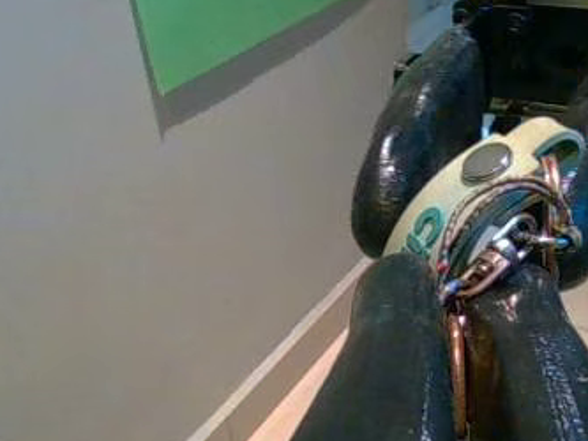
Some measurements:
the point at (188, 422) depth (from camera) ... 1.020 m
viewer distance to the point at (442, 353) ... 0.076 m
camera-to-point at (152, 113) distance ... 0.805 m
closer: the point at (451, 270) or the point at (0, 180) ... the point at (451, 270)
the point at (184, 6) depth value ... 0.788 m
